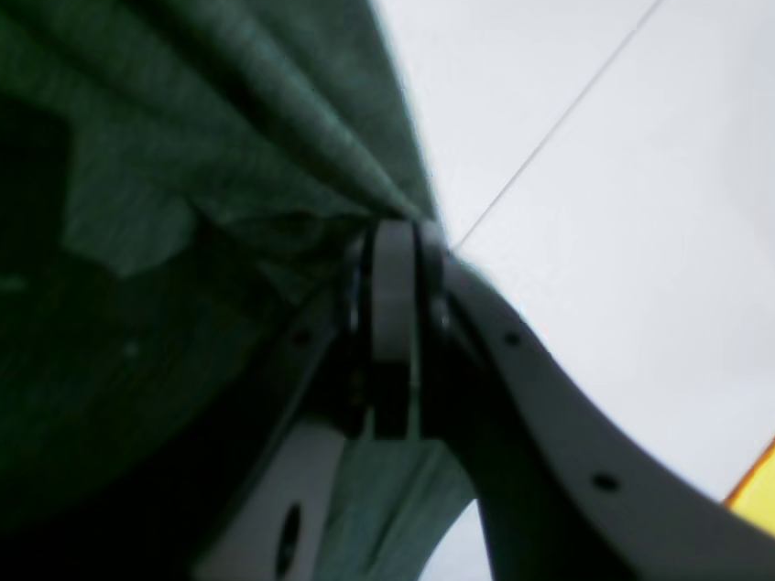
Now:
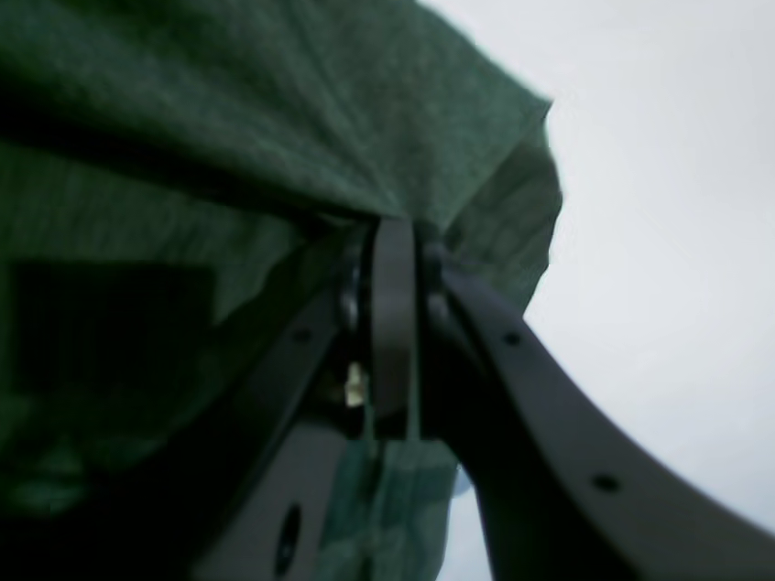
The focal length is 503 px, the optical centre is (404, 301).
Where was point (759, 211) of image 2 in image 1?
[671, 395]
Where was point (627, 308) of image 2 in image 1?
hidden
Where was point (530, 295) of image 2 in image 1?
hidden
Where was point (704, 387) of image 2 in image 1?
hidden
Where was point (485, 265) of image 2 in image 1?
hidden
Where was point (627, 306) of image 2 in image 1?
hidden
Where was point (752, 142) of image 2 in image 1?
[681, 351]
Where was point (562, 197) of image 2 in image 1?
hidden
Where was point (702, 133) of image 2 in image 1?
[652, 343]
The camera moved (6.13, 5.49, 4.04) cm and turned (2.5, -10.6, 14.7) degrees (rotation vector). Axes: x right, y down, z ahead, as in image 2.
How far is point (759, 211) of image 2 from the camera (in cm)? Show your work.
In image 1: (671, 395)
Lens distortion: small
Without the rotation = (671, 395) rotated by (-2.5, 10.6, -14.7) degrees = (828, 338)
Shift in y = 338 - 211 = 127 px
Pixels from centre = 338 - 301 = 37 px
Depth = (focal length × move down - pixels from centre × move ahead) / shift = (503 × 5.49 - 37 × 4.04) / 127 = (2761.47 - 149.48) / 127 = 2611.99 / 127 = 20.6 cm
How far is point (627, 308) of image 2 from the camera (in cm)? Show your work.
In image 1: hidden, so can't triangulate
Depth by eye ≈ 19.0 cm
